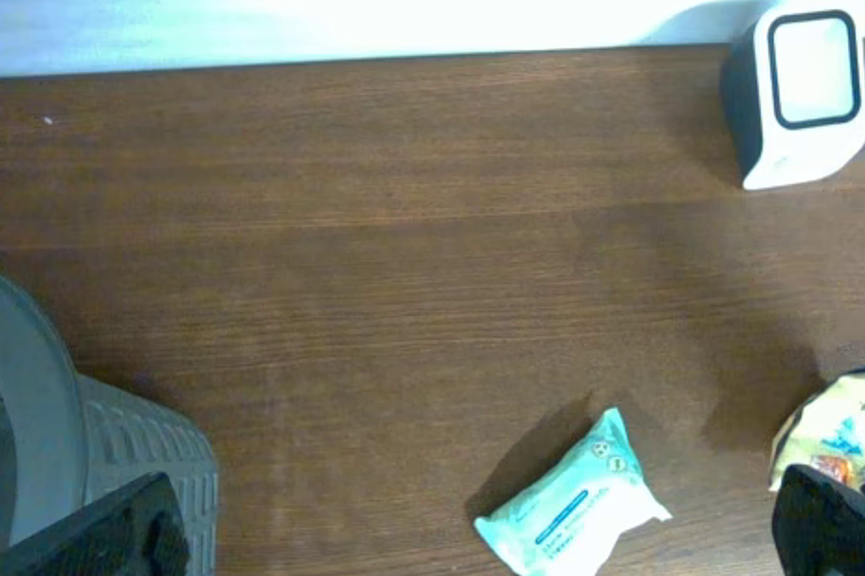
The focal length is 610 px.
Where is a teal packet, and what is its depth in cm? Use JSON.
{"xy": [551, 532], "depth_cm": 41.6}
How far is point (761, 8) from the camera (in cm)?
49.8
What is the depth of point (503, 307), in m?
0.477
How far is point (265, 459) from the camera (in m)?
0.439
